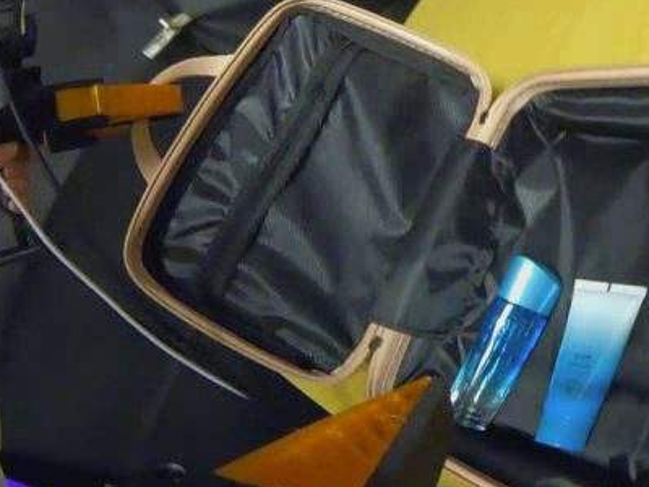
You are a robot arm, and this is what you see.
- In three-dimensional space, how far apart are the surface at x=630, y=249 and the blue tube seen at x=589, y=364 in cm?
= 10.2
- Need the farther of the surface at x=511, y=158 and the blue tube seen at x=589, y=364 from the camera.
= surface at x=511, y=158
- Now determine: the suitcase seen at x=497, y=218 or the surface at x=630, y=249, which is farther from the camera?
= suitcase seen at x=497, y=218
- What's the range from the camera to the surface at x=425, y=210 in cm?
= 39.4
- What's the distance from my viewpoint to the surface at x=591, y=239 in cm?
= 35.7
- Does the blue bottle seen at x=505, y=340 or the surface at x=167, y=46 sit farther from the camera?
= surface at x=167, y=46
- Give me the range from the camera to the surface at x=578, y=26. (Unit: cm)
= 45.0
